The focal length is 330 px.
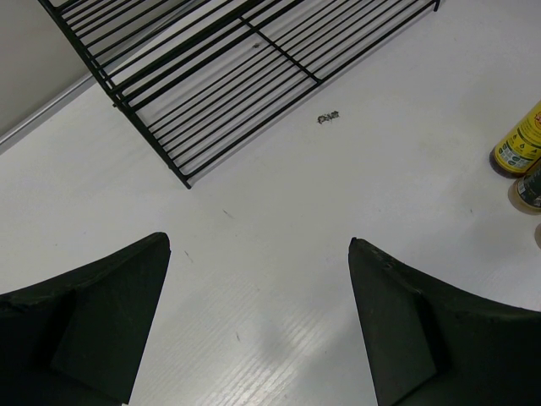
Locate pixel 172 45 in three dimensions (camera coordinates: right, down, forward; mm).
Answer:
(-150, -247, 507)

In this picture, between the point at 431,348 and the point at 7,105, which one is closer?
the point at 431,348

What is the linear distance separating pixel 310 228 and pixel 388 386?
0.871 ft

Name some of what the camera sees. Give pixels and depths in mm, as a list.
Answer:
- yellow bottle (520,144): 322 mm

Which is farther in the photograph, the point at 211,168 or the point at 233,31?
the point at 233,31

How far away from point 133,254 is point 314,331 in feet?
0.813

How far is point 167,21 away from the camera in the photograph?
54.1 cm

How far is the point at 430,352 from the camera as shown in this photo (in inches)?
2.85

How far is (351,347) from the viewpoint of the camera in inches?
12.24

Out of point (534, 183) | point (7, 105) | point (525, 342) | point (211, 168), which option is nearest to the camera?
point (525, 342)

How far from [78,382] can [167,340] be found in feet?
0.907

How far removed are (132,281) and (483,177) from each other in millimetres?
375

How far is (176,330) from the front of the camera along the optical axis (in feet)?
1.114

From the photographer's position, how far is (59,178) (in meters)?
0.438

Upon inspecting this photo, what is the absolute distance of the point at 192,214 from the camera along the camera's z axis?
38.9 centimetres

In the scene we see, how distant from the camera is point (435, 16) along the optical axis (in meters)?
0.456

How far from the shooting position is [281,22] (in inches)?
19.40

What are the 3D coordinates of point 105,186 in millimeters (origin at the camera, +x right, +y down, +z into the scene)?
(-212, -25, 423)
